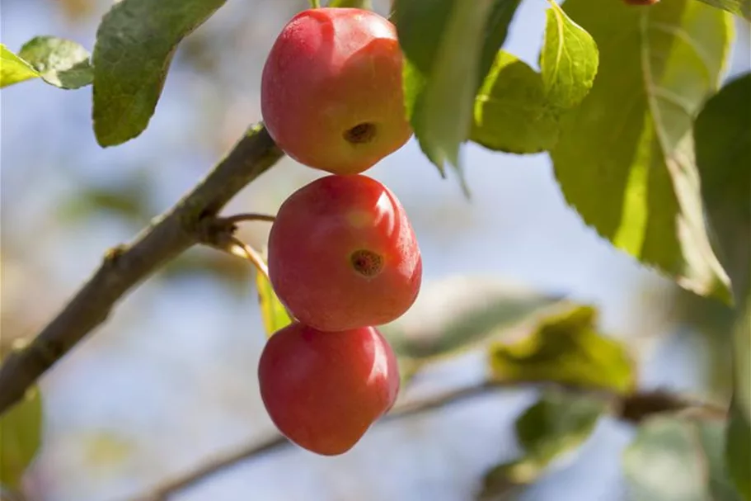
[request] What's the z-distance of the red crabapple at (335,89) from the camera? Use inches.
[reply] 10
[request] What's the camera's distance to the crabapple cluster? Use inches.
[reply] 11
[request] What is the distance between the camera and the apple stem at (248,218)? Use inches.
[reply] 12
